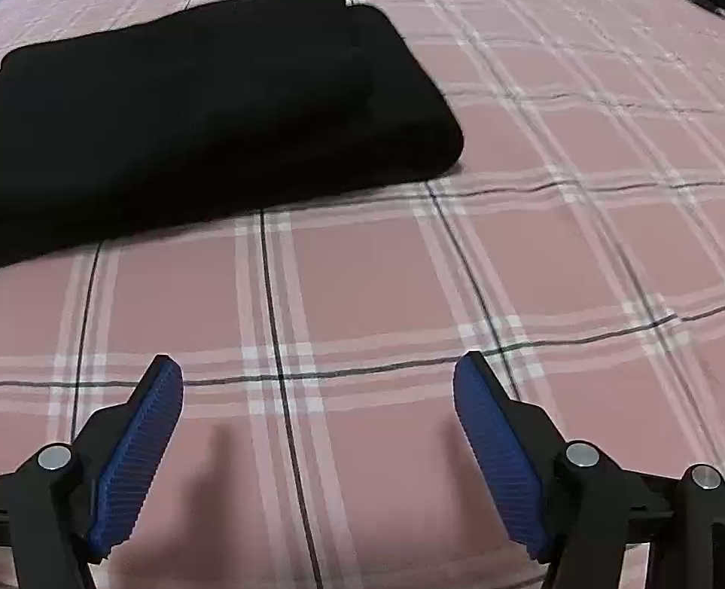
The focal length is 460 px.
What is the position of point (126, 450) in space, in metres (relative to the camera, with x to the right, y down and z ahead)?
(-0.046, 0.033, 0.079)

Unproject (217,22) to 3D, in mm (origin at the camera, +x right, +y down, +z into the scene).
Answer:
(-84, -161, 229)

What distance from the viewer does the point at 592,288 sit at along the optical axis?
18.7 cm

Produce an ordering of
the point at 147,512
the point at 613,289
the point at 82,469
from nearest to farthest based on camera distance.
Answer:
the point at 82,469 < the point at 147,512 < the point at 613,289

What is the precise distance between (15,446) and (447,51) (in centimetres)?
36.0

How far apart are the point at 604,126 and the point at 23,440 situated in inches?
14.11

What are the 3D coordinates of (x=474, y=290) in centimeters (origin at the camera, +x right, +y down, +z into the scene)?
(4.6, -0.1, 18.6)

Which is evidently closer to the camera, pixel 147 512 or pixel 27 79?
pixel 147 512

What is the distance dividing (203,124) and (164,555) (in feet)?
0.533

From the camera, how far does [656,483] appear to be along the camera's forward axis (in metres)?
0.076

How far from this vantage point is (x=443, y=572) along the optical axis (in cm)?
12.4

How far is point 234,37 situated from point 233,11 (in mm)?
34

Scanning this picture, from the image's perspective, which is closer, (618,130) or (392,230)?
(392,230)

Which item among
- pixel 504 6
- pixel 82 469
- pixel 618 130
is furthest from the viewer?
pixel 504 6

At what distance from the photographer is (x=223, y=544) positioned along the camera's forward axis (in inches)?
4.98

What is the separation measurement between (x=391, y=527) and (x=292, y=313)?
0.290ft

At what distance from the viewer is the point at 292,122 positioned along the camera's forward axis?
7.00 inches

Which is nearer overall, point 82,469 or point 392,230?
point 82,469

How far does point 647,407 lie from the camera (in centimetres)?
15.4

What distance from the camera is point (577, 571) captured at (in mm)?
55

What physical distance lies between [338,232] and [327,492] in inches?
4.39

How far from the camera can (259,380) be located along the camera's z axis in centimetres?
16.0

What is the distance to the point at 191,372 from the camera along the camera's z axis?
0.161m
